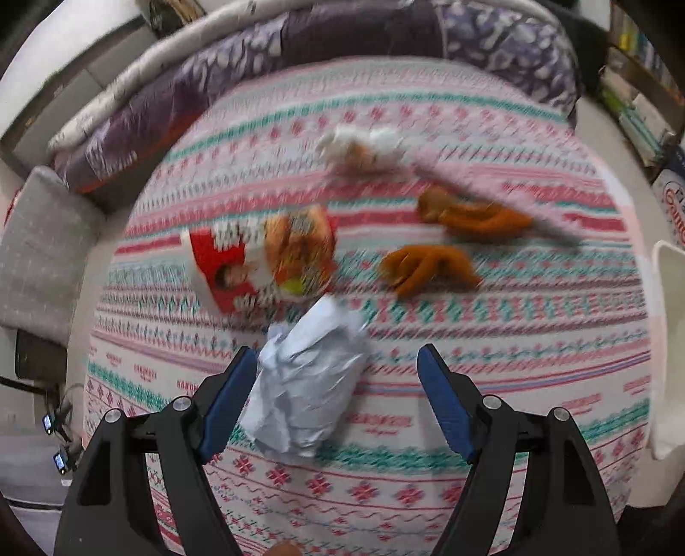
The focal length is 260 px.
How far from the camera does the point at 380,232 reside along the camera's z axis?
0.181 meters

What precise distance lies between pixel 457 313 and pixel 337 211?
114 mm

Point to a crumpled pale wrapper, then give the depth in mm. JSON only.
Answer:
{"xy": [308, 385], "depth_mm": 116}

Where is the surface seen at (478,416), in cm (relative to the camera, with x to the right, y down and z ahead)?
(4.5, 4.3, 6.8)

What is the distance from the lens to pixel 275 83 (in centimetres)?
31.4

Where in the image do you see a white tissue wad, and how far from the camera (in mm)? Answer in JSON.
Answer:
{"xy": [364, 145], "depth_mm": 177}

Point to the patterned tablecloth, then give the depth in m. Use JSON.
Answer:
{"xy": [513, 342], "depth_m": 0.133}

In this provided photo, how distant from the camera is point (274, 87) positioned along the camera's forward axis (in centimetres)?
30.6

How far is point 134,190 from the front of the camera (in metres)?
0.724

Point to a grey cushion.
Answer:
[38,256]

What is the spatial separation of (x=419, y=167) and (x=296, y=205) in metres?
0.104

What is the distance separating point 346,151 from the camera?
0.588 ft

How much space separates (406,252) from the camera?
0.150 meters

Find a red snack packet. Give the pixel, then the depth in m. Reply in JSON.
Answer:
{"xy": [266, 261], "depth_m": 0.140}

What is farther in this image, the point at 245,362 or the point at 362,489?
the point at 362,489

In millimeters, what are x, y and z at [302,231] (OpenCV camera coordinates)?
(-19, -29, 144)

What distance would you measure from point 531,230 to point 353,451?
19.3cm

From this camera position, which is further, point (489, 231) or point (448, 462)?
point (489, 231)

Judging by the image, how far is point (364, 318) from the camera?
0.163 meters

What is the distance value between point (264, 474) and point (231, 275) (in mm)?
134

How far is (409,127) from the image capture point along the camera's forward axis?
0.678ft
